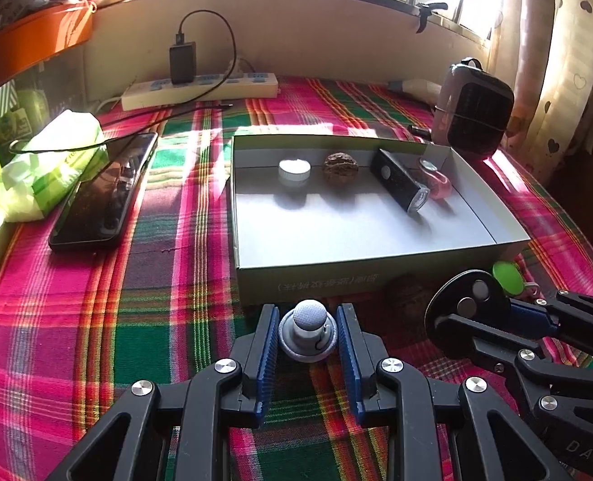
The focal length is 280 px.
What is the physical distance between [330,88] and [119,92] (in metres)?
0.427

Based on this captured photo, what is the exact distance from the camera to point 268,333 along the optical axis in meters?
0.100

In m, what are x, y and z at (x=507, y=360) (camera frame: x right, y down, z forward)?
(0.087, 0.050, 0.083)

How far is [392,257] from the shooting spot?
0.151 meters

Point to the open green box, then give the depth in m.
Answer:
(352, 279), 0.160 m

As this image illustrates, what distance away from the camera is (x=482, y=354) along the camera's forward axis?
93 millimetres

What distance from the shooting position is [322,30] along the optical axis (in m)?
0.439

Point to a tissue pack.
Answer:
(45, 164)

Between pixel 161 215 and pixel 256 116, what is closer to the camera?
pixel 161 215

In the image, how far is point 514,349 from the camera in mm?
87

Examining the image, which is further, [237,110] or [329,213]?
[237,110]

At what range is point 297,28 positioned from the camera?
42.7cm

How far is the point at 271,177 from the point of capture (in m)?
0.247

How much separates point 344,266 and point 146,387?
0.369 feet

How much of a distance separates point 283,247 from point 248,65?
447mm

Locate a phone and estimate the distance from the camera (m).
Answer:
[103,191], 0.210 m

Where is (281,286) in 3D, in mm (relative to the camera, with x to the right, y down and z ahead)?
(-8, 25, 151)

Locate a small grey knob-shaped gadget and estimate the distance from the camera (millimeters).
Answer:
(307, 330), 104 millimeters

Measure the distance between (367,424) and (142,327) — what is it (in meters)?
0.138

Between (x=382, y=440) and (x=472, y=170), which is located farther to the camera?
(x=472, y=170)

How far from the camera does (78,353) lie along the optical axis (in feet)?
0.401
